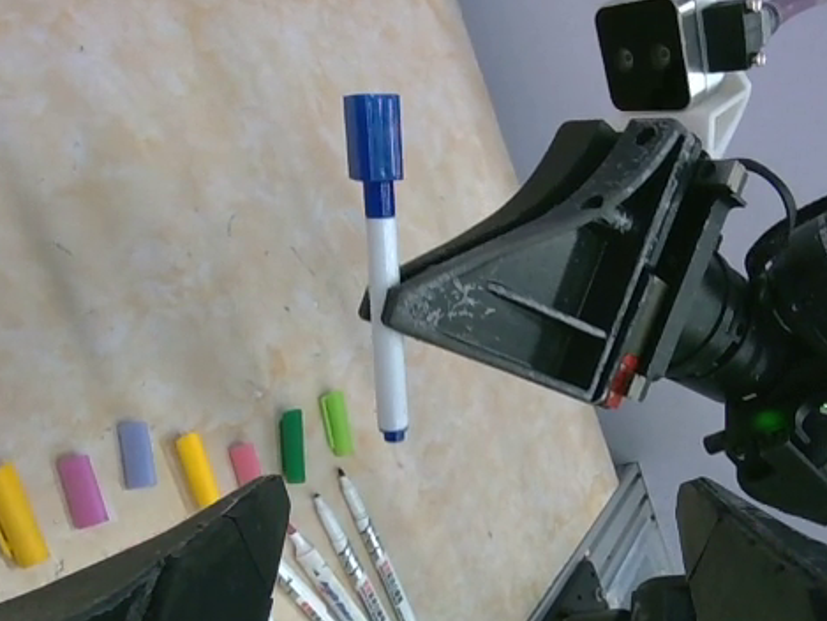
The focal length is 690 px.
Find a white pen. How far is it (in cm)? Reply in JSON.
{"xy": [371, 538], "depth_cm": 43.6}
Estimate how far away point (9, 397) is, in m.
0.283
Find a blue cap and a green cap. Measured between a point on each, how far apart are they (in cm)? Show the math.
Blue cap: pixel (374, 154), depth ≈ 18.9 cm
Green cap: pixel (335, 418), depth ≈ 43.0 cm
Offset across the image ≈ 9.8 cm
Depth offset = 43.0 − 18.9 = 24.1 cm
Distance = √(offset across the image² + depth offset²) = √(9.8² + 24.1²) = 26.0 cm
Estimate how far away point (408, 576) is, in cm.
46.9
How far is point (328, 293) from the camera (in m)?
0.460
